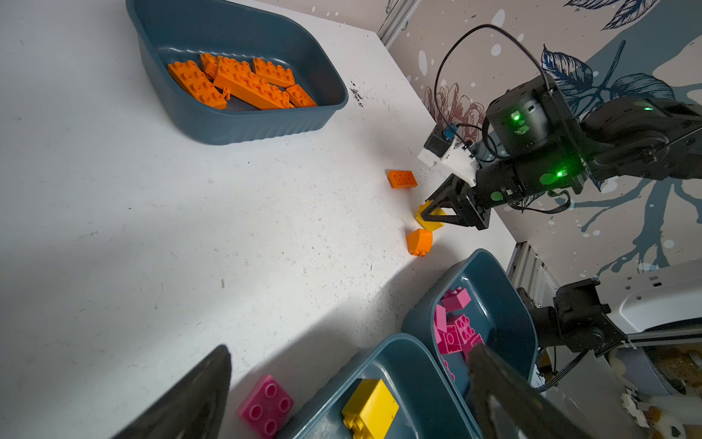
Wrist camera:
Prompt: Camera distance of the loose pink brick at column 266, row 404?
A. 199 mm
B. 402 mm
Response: A.

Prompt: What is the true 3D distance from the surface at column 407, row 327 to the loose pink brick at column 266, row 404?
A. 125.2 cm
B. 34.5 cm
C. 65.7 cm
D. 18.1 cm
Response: D.

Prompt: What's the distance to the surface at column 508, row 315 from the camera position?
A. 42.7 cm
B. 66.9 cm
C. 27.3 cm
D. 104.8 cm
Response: A.

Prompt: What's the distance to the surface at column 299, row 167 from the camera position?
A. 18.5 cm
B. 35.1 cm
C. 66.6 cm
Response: B.

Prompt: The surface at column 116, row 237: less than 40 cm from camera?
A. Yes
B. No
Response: A.

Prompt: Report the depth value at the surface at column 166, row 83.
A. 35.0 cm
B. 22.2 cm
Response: B.

